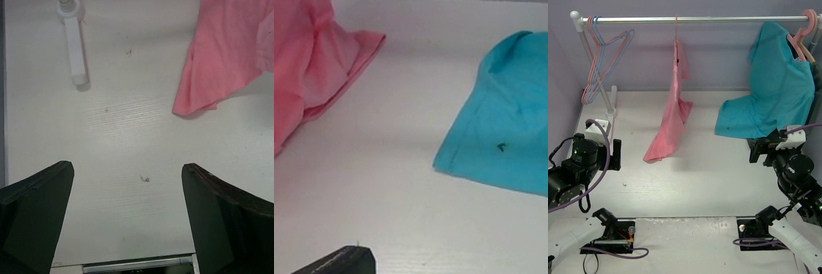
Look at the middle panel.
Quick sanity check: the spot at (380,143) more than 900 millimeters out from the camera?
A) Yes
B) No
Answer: B)
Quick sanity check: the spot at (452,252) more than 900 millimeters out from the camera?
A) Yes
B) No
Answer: B)
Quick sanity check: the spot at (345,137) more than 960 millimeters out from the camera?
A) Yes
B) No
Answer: B)
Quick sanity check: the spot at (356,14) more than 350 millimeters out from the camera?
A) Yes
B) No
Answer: A)
